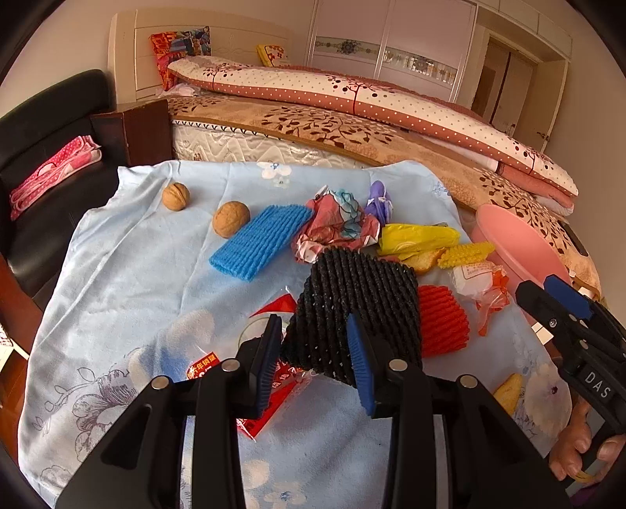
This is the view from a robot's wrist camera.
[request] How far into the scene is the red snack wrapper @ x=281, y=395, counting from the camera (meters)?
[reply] About 0.117 meters.
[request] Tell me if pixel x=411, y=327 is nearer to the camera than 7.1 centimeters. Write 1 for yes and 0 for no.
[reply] 0
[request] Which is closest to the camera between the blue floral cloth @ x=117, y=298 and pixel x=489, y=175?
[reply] The blue floral cloth @ x=117, y=298, it seems.
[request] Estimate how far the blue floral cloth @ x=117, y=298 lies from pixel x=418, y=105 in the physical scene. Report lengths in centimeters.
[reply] roughly 81.0 centimeters
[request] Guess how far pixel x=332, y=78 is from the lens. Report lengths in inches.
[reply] It's about 25.3 inches away.
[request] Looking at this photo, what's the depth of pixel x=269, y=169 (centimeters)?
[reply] I'd say 31.5 centimeters.
